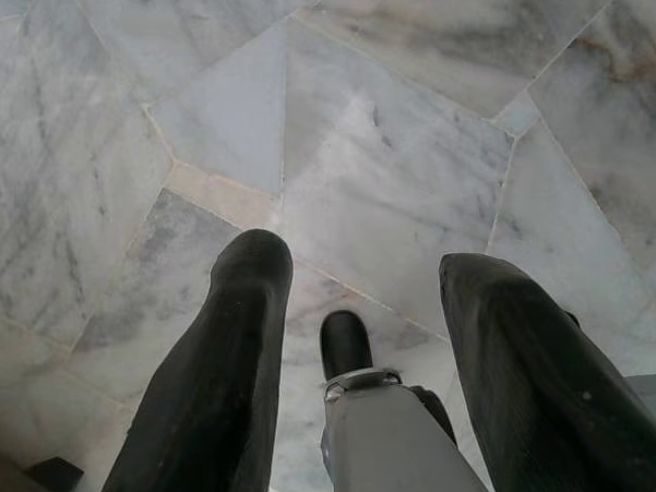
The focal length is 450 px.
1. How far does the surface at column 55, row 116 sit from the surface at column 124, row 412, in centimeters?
Roughly 46.2 centimetres in a straight line.
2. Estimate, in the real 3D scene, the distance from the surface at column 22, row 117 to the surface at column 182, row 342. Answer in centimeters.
Estimated: 78.2 centimetres.
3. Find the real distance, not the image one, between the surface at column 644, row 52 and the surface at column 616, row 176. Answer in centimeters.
Just about 19.4 centimetres.
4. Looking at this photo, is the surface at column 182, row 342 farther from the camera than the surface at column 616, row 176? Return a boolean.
False
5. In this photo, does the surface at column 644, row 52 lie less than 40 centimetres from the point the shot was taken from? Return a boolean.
False
